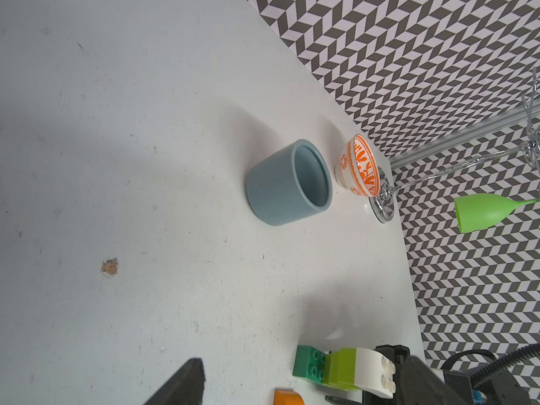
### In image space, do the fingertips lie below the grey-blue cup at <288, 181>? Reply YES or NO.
YES.

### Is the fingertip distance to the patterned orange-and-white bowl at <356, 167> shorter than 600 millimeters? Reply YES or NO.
YES.

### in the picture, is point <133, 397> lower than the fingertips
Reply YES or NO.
YES.

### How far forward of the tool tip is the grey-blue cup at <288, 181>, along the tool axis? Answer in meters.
0.174

